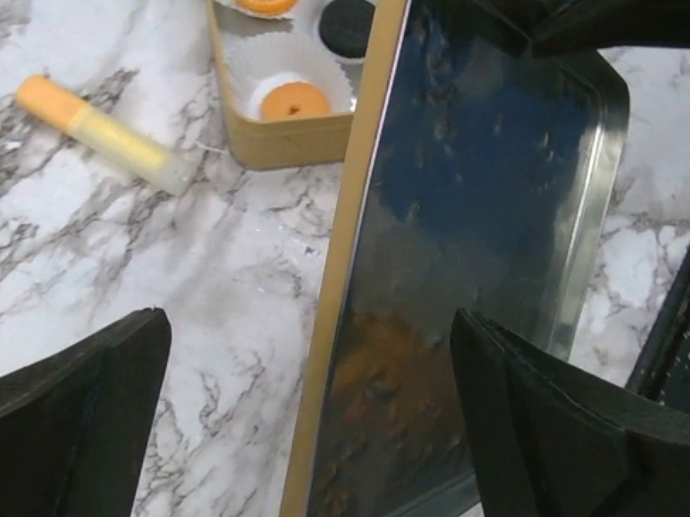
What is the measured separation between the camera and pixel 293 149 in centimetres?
33.6

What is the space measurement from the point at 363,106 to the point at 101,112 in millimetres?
260

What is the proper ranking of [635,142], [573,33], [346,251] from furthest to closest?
[635,142]
[573,33]
[346,251]

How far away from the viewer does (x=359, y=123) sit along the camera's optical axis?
0.440 feet

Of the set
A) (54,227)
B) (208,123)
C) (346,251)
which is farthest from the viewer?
(208,123)

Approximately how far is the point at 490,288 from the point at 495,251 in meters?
0.014

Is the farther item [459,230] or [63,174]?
[63,174]

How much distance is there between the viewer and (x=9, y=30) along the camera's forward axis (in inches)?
14.16

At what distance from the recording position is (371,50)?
0.132m

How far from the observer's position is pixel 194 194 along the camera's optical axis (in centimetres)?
34.5

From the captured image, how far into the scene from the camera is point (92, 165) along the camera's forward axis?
34.0 cm

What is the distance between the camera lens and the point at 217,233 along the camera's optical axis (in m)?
0.340

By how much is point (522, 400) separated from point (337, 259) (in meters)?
0.058

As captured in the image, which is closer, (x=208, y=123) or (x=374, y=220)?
(x=374, y=220)

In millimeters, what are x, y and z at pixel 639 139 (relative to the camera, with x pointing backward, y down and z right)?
(-408, -87, 216)

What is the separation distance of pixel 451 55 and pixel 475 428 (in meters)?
0.102

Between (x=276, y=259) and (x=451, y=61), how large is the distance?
202 millimetres

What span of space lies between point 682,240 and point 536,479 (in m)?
0.362

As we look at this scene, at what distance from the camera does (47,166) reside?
336 mm

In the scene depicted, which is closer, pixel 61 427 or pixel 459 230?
pixel 61 427

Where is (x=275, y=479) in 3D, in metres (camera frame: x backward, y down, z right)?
(-0.303, 0.121, -0.038)

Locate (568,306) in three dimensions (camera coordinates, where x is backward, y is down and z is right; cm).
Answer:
(-26.0, 2.2, 10.4)

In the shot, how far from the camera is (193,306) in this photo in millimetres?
324
